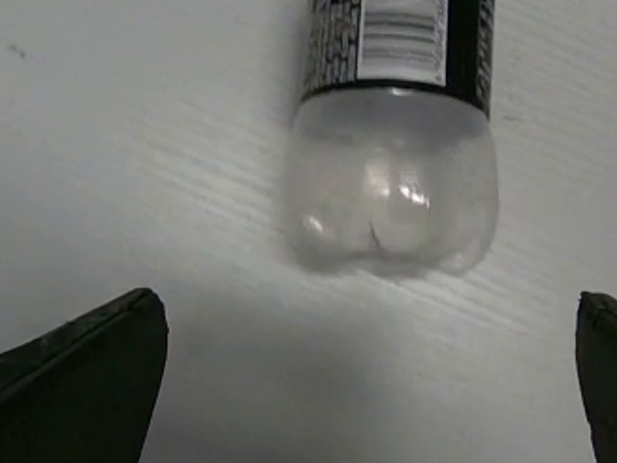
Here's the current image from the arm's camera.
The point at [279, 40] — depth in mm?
254mm
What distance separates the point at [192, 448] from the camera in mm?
241mm
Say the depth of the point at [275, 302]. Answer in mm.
246mm
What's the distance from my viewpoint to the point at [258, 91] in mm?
252mm
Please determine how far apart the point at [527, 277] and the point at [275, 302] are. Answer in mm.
88mm
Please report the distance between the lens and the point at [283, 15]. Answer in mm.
254mm
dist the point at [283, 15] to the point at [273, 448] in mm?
144mm
